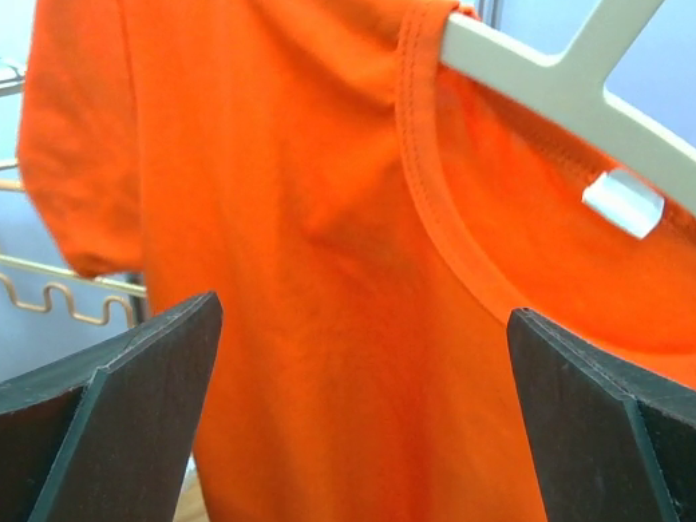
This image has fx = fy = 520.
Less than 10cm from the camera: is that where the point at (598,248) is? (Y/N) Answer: N
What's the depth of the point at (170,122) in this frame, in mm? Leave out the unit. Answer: 235
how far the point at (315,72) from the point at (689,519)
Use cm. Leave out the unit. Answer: 17.8
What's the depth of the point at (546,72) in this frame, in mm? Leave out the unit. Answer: 163
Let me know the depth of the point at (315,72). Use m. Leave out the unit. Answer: 0.198
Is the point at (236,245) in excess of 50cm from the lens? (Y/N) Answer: N
